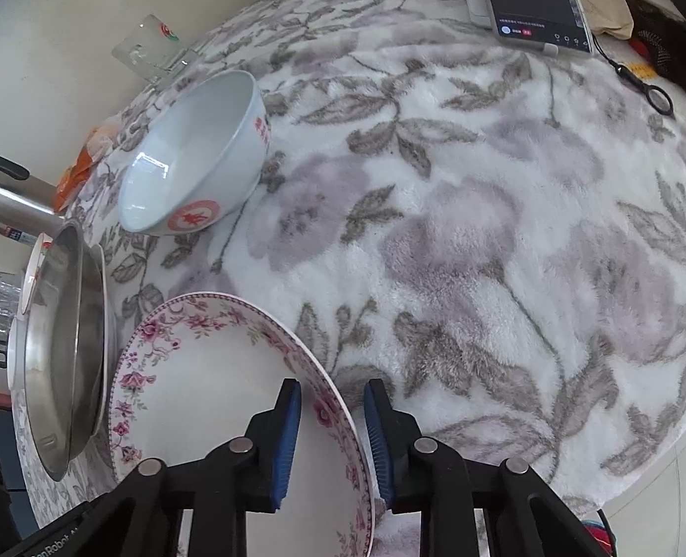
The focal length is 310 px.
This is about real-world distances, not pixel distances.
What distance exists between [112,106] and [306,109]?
0.531 metres

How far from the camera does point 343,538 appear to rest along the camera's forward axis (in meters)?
0.093

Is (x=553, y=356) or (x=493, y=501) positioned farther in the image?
(x=553, y=356)

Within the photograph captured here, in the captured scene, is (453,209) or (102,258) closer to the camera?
(453,209)

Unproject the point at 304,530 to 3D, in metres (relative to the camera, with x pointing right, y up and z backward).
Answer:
(-0.017, -0.116, -0.104)

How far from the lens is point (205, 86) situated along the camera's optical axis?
0.160 meters

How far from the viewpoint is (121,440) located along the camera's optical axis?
140mm

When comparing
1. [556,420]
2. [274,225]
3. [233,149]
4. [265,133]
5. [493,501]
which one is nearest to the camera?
[493,501]

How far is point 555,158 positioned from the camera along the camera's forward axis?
0.383 feet

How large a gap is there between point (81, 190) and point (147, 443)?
1.455ft

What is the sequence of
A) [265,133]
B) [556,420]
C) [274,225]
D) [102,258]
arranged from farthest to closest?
1. [102,258]
2. [274,225]
3. [265,133]
4. [556,420]

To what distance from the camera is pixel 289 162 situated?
173 mm

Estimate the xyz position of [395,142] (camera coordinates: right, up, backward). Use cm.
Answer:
(2.8, 7.3, -15.0)

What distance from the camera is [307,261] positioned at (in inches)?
5.88

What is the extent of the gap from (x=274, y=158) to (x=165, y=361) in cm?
14.2

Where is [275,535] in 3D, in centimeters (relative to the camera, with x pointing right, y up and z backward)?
(-3.3, -12.6, -10.8)

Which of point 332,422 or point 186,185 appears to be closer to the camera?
point 332,422

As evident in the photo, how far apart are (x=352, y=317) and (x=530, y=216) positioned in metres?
0.093

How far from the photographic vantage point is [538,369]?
0.324ft

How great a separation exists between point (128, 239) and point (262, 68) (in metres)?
0.198

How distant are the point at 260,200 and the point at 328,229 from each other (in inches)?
2.06

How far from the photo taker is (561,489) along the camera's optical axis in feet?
0.259

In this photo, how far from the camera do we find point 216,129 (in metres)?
0.174
